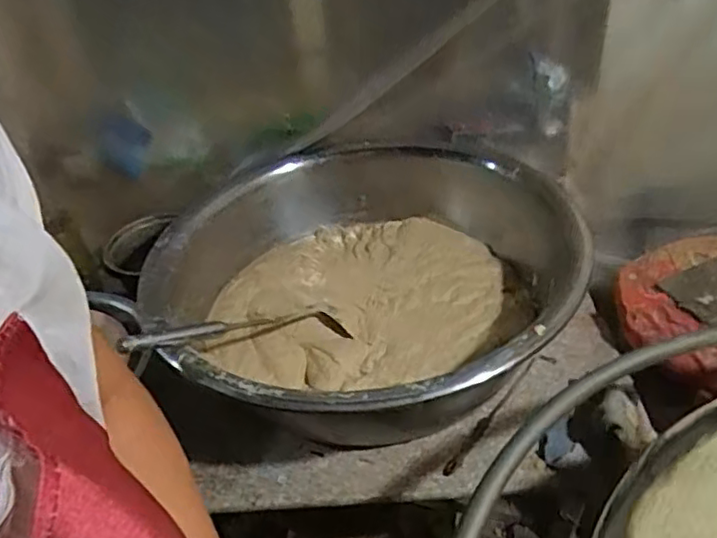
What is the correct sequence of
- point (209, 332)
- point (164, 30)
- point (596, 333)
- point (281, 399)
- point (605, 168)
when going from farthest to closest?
point (605, 168), point (164, 30), point (596, 333), point (209, 332), point (281, 399)

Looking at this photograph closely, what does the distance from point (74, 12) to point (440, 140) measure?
619 millimetres

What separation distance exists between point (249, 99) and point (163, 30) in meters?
0.174

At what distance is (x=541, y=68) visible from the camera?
1027mm

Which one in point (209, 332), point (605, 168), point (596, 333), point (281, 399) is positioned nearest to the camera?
point (281, 399)

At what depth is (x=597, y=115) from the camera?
1335 mm

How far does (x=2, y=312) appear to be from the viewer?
20.2 cm

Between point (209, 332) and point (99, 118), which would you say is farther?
point (99, 118)

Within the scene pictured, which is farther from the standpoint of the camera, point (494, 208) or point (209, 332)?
point (494, 208)

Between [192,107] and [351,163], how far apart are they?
0.293 metres

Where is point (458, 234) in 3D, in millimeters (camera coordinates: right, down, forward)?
(176, -61, 1099)

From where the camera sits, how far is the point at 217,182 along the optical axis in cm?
114.8

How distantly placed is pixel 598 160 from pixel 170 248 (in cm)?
102.3

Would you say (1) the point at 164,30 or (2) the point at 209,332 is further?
(1) the point at 164,30

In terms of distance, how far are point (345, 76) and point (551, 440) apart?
68.7cm

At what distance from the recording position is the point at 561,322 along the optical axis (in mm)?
693

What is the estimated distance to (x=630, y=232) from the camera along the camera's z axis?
1.127m

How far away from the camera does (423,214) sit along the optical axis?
113.4 cm

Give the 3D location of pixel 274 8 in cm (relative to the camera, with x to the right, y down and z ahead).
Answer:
(-13.9, -43.2, 104.9)

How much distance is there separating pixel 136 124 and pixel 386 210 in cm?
45.8

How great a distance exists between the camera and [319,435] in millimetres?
792

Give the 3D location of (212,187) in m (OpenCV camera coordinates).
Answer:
(-0.263, -0.147, 1.148)

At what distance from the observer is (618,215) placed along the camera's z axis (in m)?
1.107
